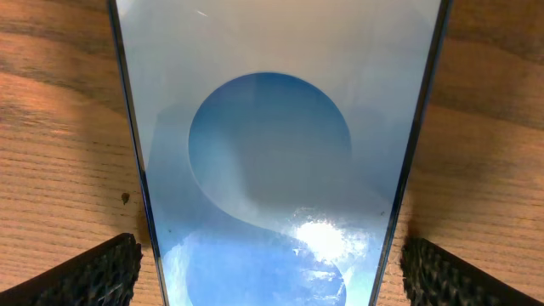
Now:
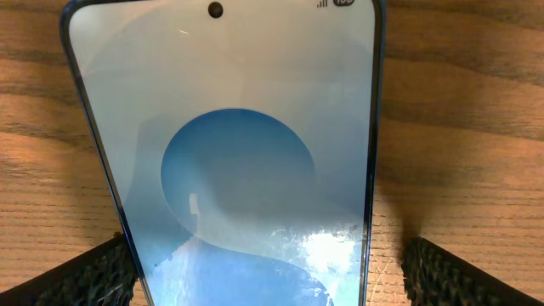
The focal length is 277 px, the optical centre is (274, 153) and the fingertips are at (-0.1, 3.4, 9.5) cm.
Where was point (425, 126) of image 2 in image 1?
[459, 112]
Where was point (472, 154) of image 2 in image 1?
[504, 147]
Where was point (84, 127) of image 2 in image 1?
[102, 79]
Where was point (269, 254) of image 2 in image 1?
[288, 232]
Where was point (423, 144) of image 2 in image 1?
[454, 132]
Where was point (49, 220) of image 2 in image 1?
[58, 174]
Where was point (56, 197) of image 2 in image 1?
[66, 150]
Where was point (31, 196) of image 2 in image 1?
[40, 147]
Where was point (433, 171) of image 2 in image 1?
[460, 161]
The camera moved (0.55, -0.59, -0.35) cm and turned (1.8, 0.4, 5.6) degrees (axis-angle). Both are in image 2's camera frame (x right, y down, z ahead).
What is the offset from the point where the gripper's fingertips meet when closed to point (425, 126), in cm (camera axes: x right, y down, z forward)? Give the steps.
Match in image 1: (459, 112)
Lens distortion: small
Without the rotation = (459, 112) rotated by (-1.8, -0.4, -5.6) degrees = (451, 103)
Disparity in x = 451 - 425 = 26 px
Pixels from centre = 451 - 274 = 177 px
Depth = (focal length * move right - pixels from centre * move ahead) / disparity = (277 * 0.55 - 177 * (-0.35)) / 26 = (152.35 - (-61.95)) / 26 = 214.3 / 26 = 8.2 cm
Right of the camera = (x - centre x) * depth / focal length = (425 - 274) * 8.2 / 277 = 4.5 cm
Down from the camera = (y - centre y) * depth / focal length = (126 - 153) * 8.2 / 277 = -0.8 cm
Offset = (right, down, depth) - fingertips = (4.5, -0.8, 8.2) - (-0.1, 3.4, 9.5) = (4.6, -4.2, -1.3) cm
If I closed now, would that point be between the fingertips? no
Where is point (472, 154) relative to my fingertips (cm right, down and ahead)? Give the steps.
Match in image 1: (504, 147)
Lens distortion: small
Without the rotation = (504, 147) rotated by (-1.8, -0.4, -5.6) degrees = (499, 134)
Disparity in x = 499 - 472 = 27 px
Pixels from centre = 499 - 274 = 225 px
Depth = (focal length * move right - pixels from centre * move ahead) / disparity = (277 * 0.55 - 225 * (-0.35)) / 27 = (152.35 - (-78.75)) / 27 = 231.1 / 27 = 8.6 cm
Right of the camera = (x - centre x) * depth / focal length = (472 - 274) * 8.6 / 277 = 6.1 cm
Down from the camera = (y - centre y) * depth / focal length = (154 - 153) * 8.6 / 277 = 0.0 cm
Offset = (right, down, depth) - fingertips = (6.1, 0.0, 8.6) - (-0.1, 3.4, 9.5) = (6.2, -3.4, -0.9) cm
If I closed now, would that point be between the fingertips? no
